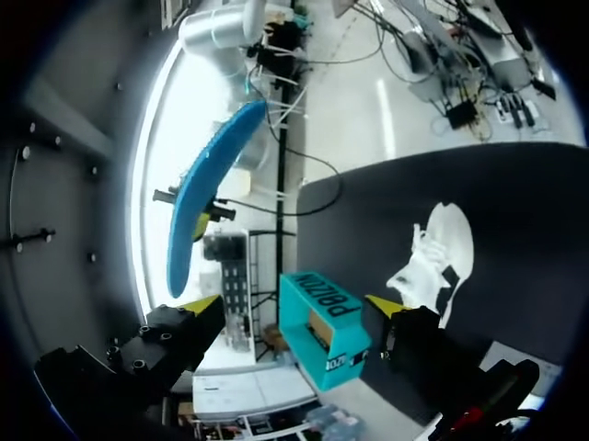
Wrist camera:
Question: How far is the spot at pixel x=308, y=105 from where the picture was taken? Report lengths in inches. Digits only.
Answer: 96.7

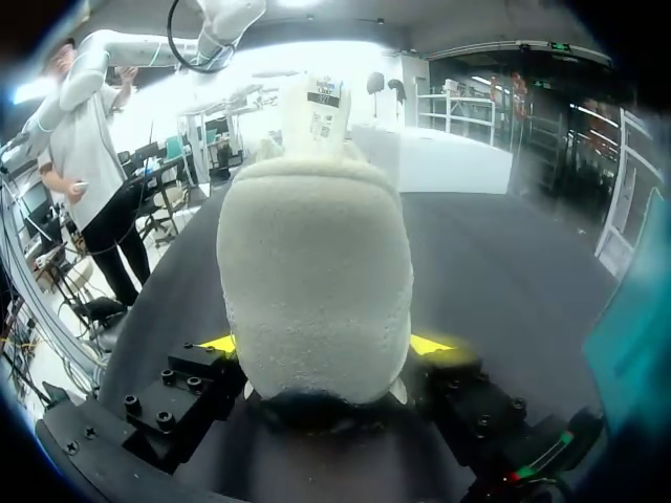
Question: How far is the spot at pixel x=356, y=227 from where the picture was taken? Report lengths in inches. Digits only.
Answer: 2.2

